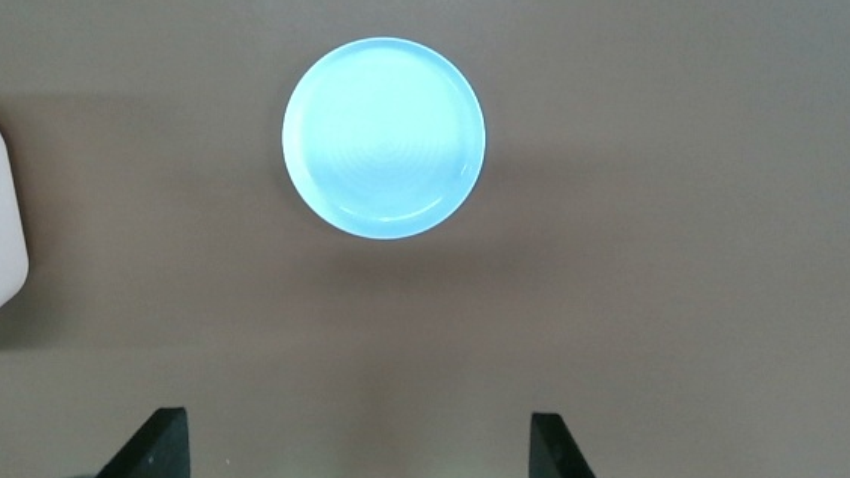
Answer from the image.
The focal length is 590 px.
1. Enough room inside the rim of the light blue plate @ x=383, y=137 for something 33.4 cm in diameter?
No.
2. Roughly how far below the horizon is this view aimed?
71°.
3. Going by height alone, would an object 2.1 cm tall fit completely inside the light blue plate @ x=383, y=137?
No.
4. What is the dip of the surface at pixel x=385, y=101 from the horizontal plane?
2°.
